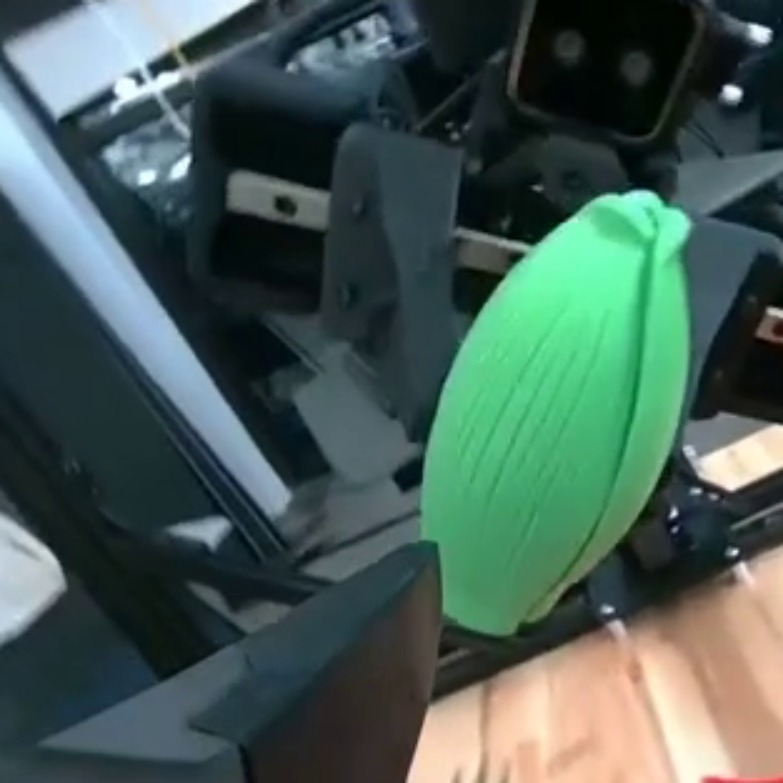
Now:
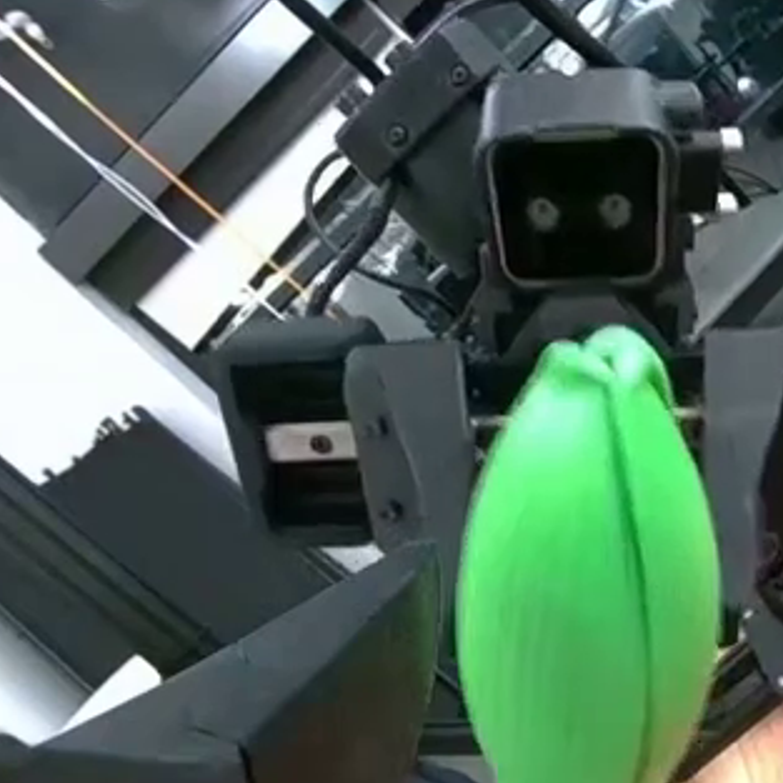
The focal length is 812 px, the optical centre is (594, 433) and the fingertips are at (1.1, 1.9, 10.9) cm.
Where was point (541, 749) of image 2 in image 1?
[500, 521]
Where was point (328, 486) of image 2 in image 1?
[278, 250]
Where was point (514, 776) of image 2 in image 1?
[457, 541]
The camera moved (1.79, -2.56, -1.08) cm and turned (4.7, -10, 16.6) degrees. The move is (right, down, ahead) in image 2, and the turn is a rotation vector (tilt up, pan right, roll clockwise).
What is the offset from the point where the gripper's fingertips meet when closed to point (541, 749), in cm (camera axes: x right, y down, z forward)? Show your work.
Match in image 1: (500, 521)
Lens distortion: small
Corrected for the turn = (500, 521) rotated by (-4.7, 10, -16.6) degrees = (679, 591)
Shift in y = 591 − 749 = -158 px
Pixels from centre = 591 − 433 = 158 px
Depth = (focal length × move down − pixels from centre × move ahead) / shift = (812 × (-2.56) − 158 × (-1.08)) / (-158) = (-2078.72 − (-170.64)) / (-158) = -1908.08 / (-158) = 12.1 cm
Right of the camera = (x − centre x) × depth / focal length = (541 − 594) × 12.1 / 812 = -0.8 cm
Down from the camera = (y − centre y) × depth / focal length = (749 − 433) × 12.1 / 812 = 4.7 cm
From the fingertips = (right, down, depth) − fingertips = (-0.8, 4.7, 12.1) − (1.1, 1.9, 10.9) = (-1.9, 2.8, 1.2) cm
Is that point where the fingertips would close? no
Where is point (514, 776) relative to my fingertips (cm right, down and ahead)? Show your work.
Match in image 1: (457, 541)
Lens distortion: small
Corrected for the turn = (457, 541) rotated by (-4.7, 10, -16.6) degrees = (643, 622)
Shift in y = 622 − 776 = -154 px
Pixels from centre = 622 − 433 = 189 px
Depth = (focal length × move down − pixels from centre × move ahead) / shift = (812 × (-2.56) − 189 × (-1.08)) / (-154) = (-2078.72 − (-204.12)) / (-154) = -1874.6 / (-154) = 12.2 cm
Right of the camera = (x − centre x) × depth / focal length = (514 − 594) × 12.2 / 812 = -1.2 cm
Down from the camera = (y − centre y) × depth / focal length = (776 − 433) × 12.2 / 812 = 5.2 cm
From the fingertips = (right, down, depth) − fingertips = (-1.2, 5.2, 12.2) − (1.1, 1.9, 10.9) = (-2.3, 3.3, 1.3) cm
Is that point where the fingertips would close? no
